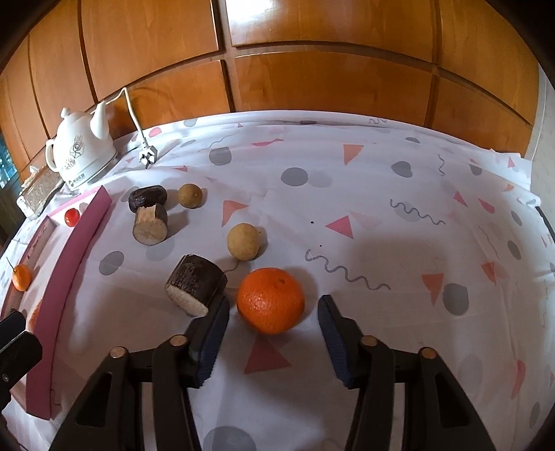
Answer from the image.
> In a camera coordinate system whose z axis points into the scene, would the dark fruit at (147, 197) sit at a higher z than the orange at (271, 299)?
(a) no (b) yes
(b) yes
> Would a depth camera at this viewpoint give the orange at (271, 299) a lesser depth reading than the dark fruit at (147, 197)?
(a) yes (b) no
(a) yes
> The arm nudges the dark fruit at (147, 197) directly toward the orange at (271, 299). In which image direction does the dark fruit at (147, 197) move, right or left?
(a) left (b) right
(b) right
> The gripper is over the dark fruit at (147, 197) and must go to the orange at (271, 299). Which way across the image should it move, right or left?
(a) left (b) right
(b) right
